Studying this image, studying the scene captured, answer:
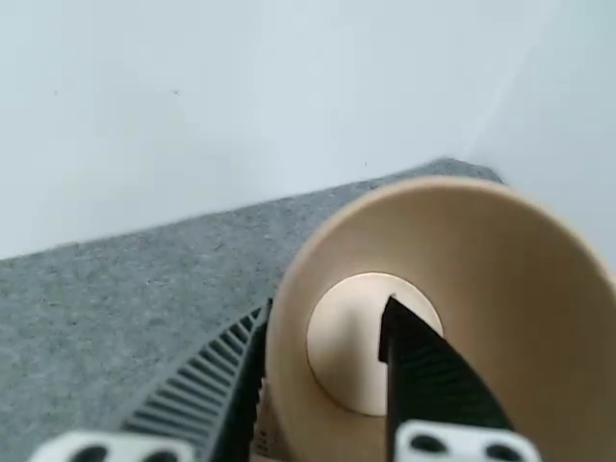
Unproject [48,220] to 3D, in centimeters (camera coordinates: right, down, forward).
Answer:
(-19.9, -0.7, 33.6)

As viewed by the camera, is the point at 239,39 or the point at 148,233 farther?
the point at 148,233

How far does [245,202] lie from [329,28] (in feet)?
0.602

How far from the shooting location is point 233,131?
1.233ft

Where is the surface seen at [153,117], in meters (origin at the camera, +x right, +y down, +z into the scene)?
(-0.114, -0.084, 0.325)

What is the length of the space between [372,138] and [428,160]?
12.9 centimetres

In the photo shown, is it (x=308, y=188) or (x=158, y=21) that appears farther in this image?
(x=308, y=188)

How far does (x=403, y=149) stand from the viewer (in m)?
0.544

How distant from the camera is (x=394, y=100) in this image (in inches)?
18.39

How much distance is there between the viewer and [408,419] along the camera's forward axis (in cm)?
8.0

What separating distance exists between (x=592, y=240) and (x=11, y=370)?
1.860ft

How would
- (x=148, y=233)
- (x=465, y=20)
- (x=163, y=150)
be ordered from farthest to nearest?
(x=465, y=20) → (x=148, y=233) → (x=163, y=150)

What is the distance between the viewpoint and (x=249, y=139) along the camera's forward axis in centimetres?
39.3

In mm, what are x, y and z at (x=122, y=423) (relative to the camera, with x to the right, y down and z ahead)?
(-33, 35, 79)

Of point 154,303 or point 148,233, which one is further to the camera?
point 148,233

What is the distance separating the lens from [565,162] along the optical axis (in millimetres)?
505

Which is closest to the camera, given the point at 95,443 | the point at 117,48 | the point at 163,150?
the point at 95,443

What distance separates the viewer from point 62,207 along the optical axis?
33.4cm

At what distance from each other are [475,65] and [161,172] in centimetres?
37.3

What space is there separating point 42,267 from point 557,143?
1.770ft

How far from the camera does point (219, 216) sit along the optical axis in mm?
423

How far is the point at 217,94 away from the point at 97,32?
9.7 centimetres

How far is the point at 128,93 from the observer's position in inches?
11.88
